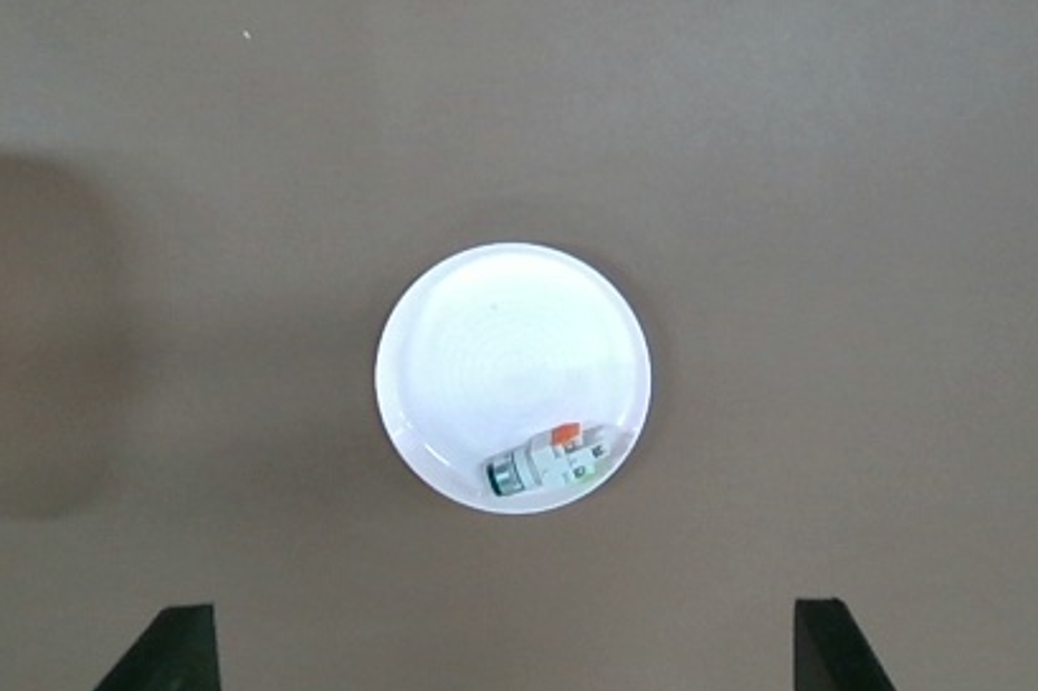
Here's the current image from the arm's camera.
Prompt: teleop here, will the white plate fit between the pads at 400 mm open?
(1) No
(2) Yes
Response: (2) Yes

